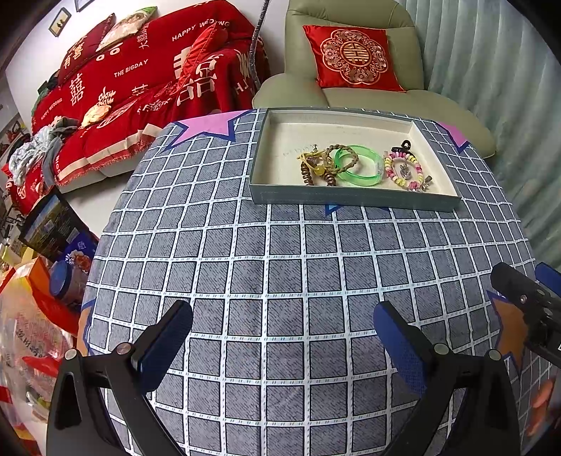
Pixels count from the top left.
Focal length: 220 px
Prompt: The spot at x=353, y=162 is how far from the camera (centimeters)? Digits only.
Response: 28.1

Prompt: From where this photo was taken, how far away is the spot at x=238, y=73 (centimeters)? Digits only.
Response: 66.4

Prompt: What's the spatial distance between the spot at x=129, y=165 and the spot at x=203, y=193 (centimeters)? Digits only.
Response: 102.9

Prompt: How far back from the lens is the spot at x=424, y=123 (centimeters)? Digits only.
Response: 40.1

Prompt: Which one is farther, camera-wise: the spot at x=129, y=165 or the spot at x=154, y=284?
Response: spot at x=129, y=165

